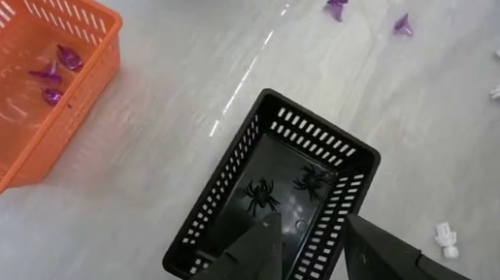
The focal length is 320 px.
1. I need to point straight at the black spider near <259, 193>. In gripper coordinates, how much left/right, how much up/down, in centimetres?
The alignment correction needed for the black spider near <259, 193> in the gripper's frame is 3.4 cm to the left and 5.9 cm down.
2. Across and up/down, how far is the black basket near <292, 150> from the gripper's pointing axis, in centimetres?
Shift 0.4 cm to the left and 2.7 cm down.
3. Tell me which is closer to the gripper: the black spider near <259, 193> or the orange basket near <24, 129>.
Should be the black spider.
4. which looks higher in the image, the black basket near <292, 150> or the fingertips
In the image, the black basket near <292, 150> appears higher than the fingertips.
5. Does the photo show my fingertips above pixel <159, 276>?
Yes.
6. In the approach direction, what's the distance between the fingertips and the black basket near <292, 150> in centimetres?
19.1 cm more.
